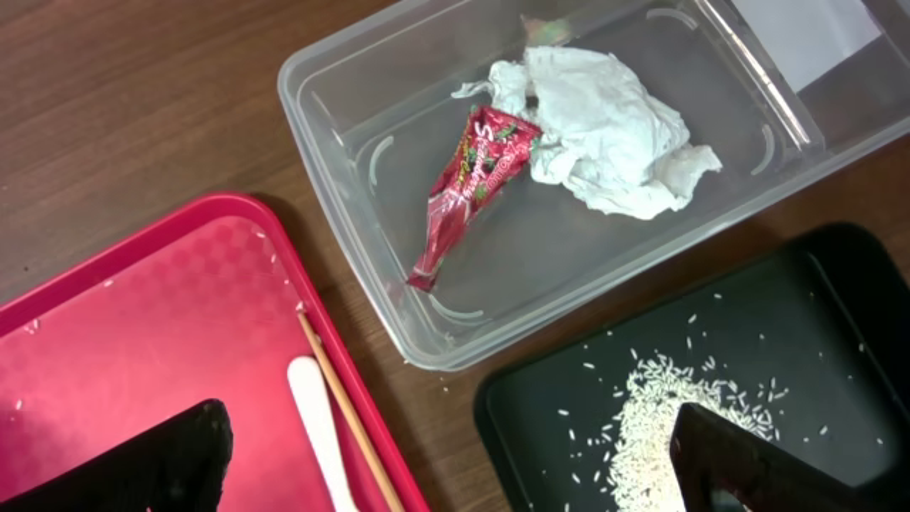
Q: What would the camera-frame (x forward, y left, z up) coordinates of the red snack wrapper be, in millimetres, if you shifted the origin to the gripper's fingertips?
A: (221, -35, 116)
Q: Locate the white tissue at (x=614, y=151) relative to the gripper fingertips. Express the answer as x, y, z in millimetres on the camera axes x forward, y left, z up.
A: (180, -98, 96)
